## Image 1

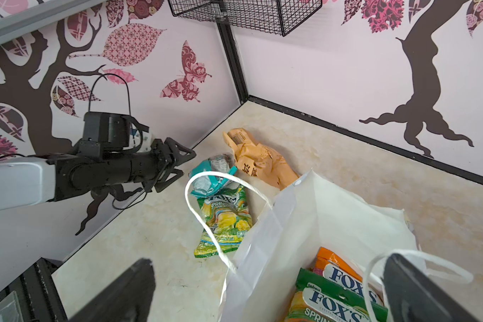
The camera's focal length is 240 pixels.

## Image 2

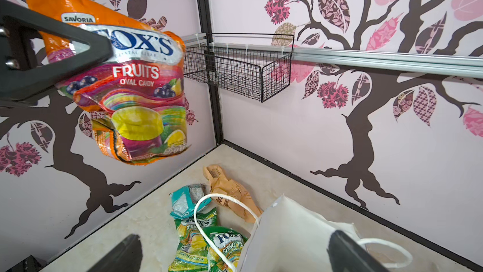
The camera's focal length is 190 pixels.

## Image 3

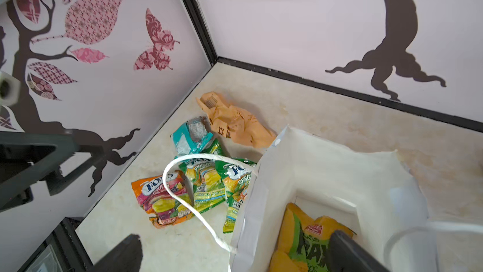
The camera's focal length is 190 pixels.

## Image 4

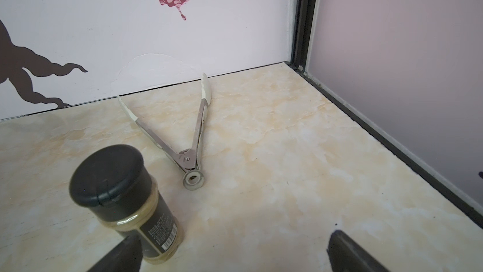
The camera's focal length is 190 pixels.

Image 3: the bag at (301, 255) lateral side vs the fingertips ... right
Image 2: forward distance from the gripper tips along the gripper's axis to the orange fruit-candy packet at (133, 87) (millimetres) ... 113
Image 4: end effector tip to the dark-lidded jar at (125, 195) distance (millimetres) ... 67
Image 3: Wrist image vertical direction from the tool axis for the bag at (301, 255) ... down
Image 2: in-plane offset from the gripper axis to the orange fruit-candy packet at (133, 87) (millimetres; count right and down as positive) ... [-89, -42]
